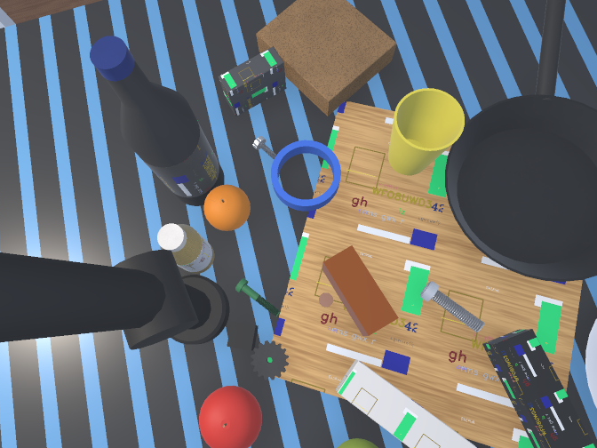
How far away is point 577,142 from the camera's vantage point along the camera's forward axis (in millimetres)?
629

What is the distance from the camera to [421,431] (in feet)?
1.702

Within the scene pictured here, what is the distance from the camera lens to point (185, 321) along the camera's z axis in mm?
393

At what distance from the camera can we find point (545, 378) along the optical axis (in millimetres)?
528

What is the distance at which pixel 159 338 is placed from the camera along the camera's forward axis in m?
0.411

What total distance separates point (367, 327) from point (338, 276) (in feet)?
0.217

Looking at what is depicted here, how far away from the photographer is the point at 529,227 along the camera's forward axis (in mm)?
606

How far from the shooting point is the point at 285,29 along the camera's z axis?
2.112 feet

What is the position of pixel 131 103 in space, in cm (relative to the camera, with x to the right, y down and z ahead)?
(-15.0, -10.7, 39.3)

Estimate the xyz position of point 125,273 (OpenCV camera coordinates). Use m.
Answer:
(-0.137, 0.039, 0.348)

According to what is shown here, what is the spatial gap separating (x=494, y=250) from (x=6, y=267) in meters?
0.547

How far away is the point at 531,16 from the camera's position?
2.258 feet

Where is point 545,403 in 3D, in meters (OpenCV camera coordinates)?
(0.270, 0.198, 0.522)

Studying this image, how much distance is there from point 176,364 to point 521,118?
0.559m

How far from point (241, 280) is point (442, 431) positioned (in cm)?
29.0

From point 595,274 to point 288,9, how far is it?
0.521 meters

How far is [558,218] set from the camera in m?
0.608

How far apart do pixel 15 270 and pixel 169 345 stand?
0.374 m
